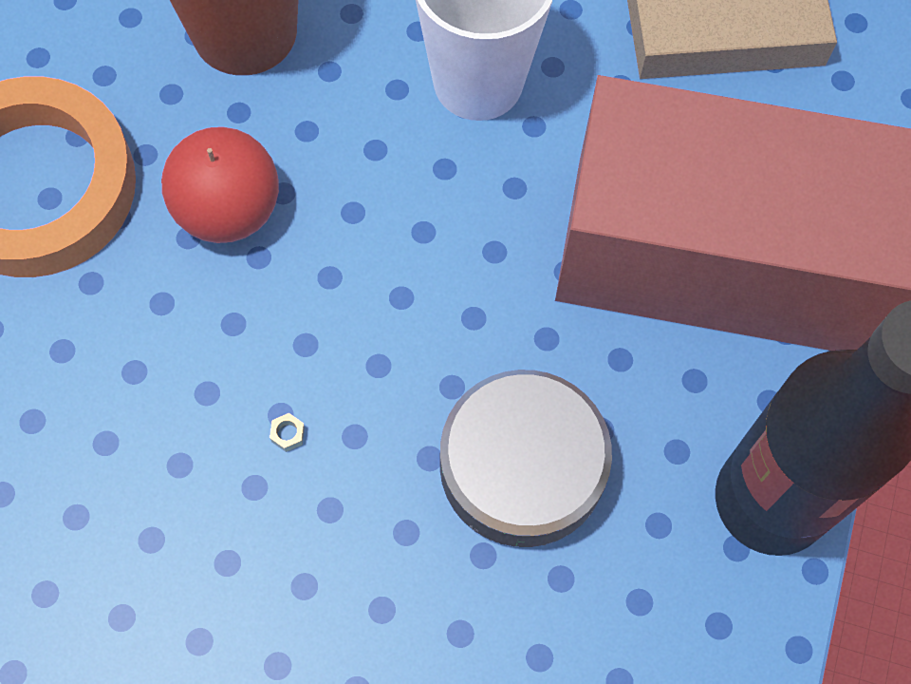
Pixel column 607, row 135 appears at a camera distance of 67.6 cm.
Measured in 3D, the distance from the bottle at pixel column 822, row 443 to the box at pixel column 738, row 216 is 14.6 cm.
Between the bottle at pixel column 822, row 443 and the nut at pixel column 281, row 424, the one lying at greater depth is the nut.
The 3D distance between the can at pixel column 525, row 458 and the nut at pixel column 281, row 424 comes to 13.0 cm.
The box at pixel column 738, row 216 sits 66.2 cm from the camera.
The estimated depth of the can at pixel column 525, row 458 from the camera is 67.7 cm.
